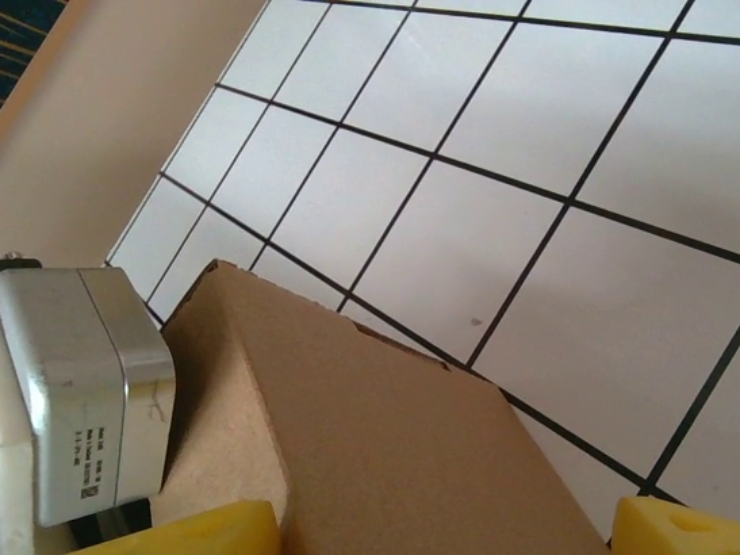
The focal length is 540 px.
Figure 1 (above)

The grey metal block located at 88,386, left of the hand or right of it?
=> left
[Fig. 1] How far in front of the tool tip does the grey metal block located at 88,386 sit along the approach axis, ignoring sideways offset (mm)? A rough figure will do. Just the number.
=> 19
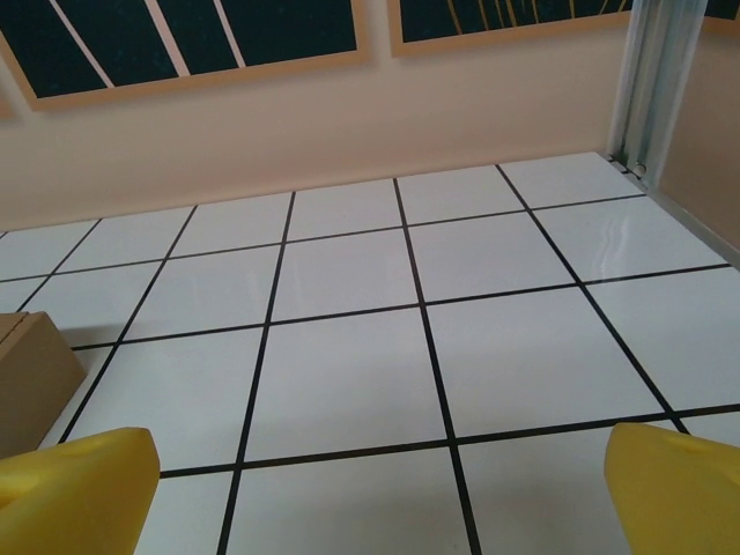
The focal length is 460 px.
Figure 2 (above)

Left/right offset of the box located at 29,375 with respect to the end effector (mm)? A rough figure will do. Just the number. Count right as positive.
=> -179
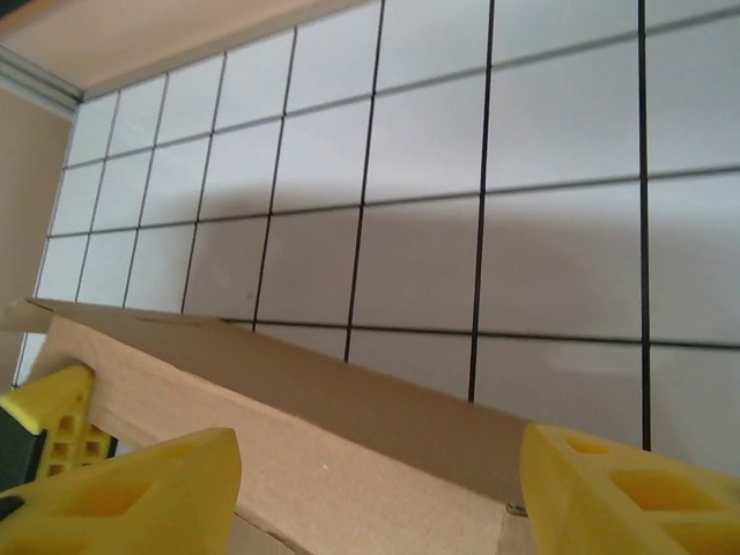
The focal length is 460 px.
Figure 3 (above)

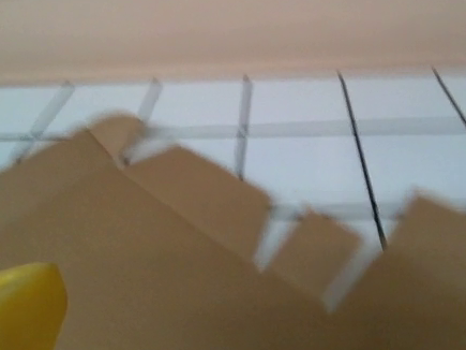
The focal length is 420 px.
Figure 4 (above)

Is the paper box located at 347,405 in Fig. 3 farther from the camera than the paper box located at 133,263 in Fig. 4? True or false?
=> False
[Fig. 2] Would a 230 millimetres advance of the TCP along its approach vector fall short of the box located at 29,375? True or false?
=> False
